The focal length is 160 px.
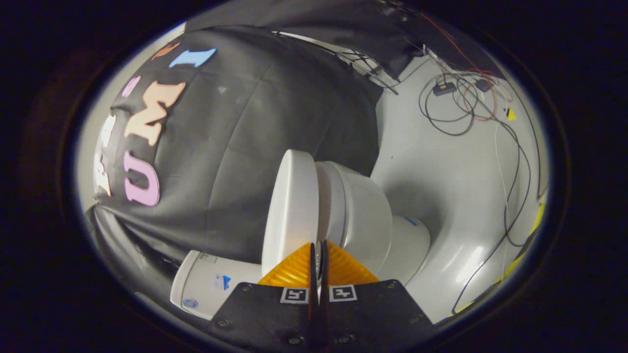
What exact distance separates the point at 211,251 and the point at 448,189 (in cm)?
114.6

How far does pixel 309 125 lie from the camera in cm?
68.5

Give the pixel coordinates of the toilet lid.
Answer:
(290, 206)

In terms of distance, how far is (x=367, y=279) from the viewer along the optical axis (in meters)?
0.078

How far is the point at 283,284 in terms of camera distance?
0.076 meters

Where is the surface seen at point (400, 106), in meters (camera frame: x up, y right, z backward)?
(0.502, 0.470, -0.730)

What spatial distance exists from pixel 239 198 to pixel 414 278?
2.619ft

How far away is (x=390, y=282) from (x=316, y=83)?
85.8 cm

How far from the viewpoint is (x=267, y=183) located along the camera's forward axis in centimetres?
69.9

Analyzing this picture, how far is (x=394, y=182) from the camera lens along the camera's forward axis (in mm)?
649

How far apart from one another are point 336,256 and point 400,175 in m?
0.635

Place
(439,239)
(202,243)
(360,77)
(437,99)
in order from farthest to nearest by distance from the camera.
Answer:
(360,77) → (202,243) → (437,99) → (439,239)

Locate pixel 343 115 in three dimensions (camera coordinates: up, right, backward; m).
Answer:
(0.382, 0.130, -0.729)

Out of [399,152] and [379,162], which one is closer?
[399,152]

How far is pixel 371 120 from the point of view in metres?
0.809

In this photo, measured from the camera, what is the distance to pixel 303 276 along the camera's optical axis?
0.085 meters

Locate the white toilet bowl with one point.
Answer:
[366,216]

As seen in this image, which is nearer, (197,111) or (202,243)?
(197,111)

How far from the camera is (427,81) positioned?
52.9 cm
